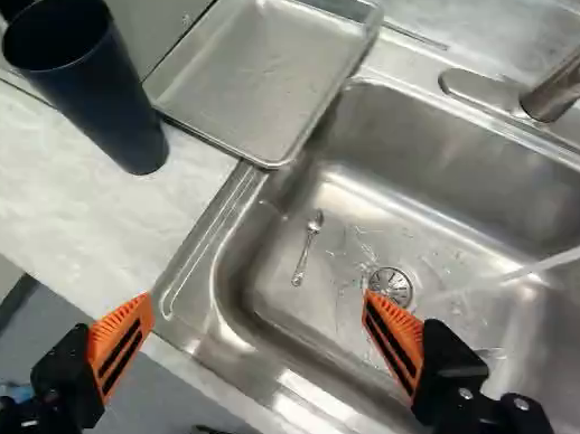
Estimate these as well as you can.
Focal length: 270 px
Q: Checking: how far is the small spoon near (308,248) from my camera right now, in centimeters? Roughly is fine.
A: ~51 cm.
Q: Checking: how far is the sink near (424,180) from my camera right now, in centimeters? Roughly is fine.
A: ~46 cm.
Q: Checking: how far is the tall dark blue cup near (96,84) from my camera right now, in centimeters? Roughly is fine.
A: ~21 cm.
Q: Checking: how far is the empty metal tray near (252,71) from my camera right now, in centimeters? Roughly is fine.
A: ~38 cm.
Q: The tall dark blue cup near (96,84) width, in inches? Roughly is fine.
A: ~3 in.
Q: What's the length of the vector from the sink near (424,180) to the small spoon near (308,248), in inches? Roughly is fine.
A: ~9 in.
